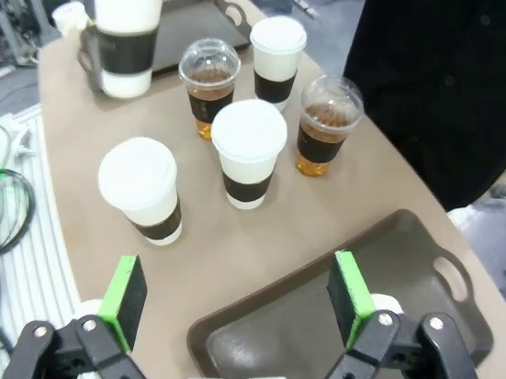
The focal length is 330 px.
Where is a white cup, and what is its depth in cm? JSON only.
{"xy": [279, 38], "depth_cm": 48.8}
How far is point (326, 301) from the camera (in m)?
0.429
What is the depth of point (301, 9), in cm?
245.2
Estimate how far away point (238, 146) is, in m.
0.372
